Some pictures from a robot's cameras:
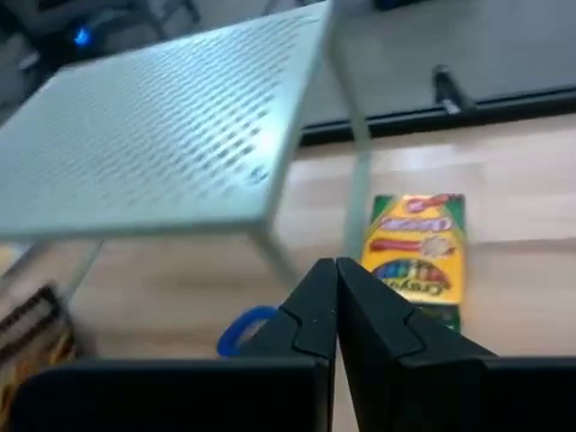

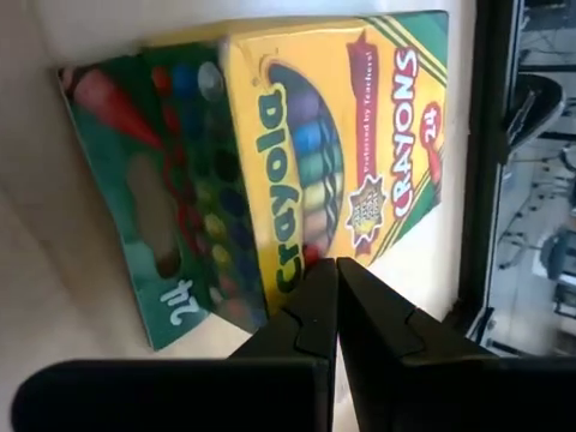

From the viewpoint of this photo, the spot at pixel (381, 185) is 11.9 cm away.
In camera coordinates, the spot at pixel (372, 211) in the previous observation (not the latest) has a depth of 33.6 cm.
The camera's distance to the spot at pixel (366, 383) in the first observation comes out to 7.7 cm.
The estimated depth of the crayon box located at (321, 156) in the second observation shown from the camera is 9.4 cm.
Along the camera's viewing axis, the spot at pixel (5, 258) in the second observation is 7.7 cm out.
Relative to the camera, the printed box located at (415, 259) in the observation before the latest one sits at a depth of 28.9 cm.
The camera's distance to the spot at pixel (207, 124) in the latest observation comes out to 7.6 cm.
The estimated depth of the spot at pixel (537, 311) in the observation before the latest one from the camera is 25.9 cm.
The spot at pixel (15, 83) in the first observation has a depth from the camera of 348.0 cm.
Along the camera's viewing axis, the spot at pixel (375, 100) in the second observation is 10.6 cm out.
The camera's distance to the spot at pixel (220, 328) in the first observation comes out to 34.2 cm.
